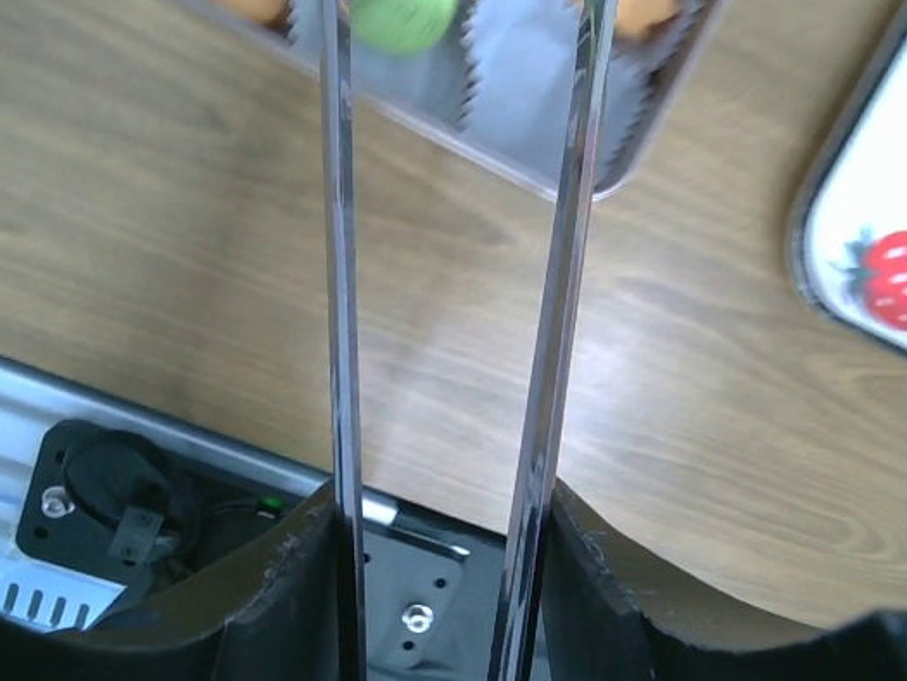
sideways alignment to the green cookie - Left by 1.8 cm.
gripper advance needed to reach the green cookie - 17.9 cm.
